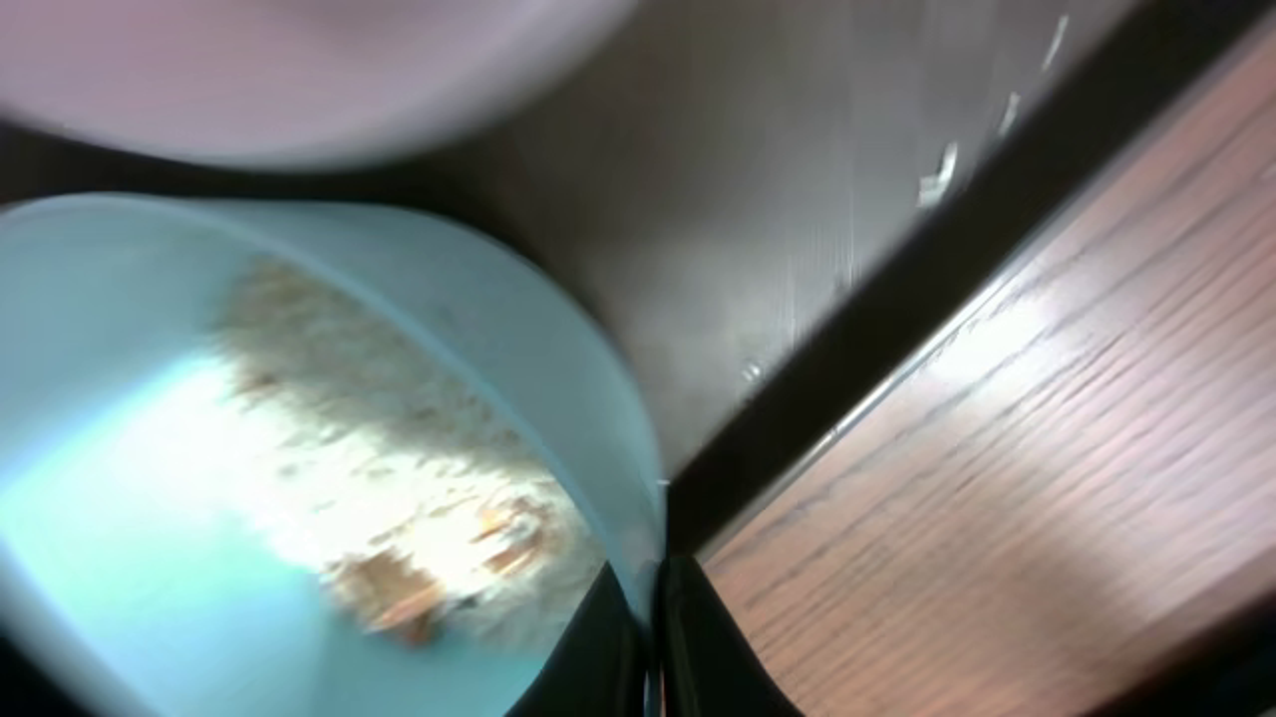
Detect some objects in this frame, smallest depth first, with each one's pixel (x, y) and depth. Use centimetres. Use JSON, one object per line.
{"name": "pink bowl", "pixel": [218, 82], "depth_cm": 10.8}
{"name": "white granular food", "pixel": [347, 443], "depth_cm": 13.2}

